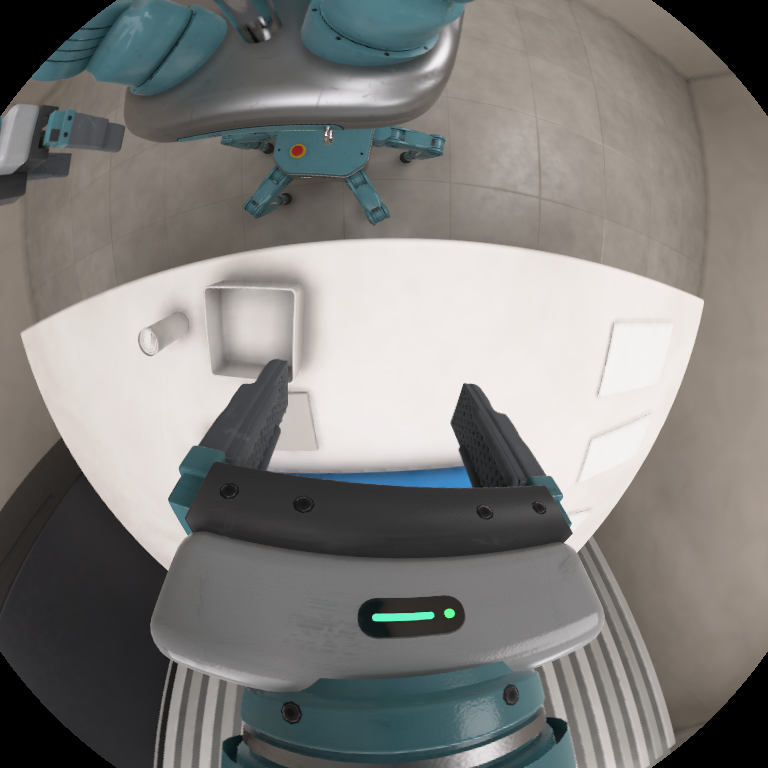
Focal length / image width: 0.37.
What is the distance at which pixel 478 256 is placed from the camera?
0.34 meters

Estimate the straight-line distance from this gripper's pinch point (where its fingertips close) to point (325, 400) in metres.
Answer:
0.30

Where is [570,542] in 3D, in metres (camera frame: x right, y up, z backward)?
(0.719, -0.611, -0.800)

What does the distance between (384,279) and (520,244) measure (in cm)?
94.0

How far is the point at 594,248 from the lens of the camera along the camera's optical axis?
0.96 m

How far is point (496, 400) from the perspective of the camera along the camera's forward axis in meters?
0.46

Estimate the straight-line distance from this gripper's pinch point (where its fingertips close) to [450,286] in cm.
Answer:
27.0

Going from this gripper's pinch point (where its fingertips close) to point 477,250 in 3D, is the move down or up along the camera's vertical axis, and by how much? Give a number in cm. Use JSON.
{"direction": "up", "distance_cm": 18.7}

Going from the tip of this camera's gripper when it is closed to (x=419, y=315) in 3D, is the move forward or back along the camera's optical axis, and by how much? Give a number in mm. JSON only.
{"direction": "forward", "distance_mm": 229}

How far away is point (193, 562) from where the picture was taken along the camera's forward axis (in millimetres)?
36

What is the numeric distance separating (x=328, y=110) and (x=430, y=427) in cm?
49.0

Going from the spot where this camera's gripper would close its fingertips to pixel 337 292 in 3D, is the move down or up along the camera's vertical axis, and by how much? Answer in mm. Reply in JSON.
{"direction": "up", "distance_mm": 128}

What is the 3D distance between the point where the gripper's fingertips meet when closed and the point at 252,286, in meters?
0.25

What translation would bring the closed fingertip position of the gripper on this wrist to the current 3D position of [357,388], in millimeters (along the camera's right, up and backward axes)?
(-36, -1, -279)

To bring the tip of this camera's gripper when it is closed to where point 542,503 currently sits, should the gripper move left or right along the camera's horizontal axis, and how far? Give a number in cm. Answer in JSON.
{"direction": "right", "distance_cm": 4.9}

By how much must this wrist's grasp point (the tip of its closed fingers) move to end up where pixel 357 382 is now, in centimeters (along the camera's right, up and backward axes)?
(-3.5, 0.8, -27.4)

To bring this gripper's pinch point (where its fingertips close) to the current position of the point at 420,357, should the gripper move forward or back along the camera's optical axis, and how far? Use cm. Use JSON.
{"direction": "forward", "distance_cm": 26.0}

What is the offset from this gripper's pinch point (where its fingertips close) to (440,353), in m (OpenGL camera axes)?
(0.089, 0.051, -0.258)

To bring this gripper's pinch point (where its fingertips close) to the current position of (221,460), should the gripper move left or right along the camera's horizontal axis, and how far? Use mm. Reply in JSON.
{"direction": "left", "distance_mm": 44}

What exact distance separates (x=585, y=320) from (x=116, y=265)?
1806mm
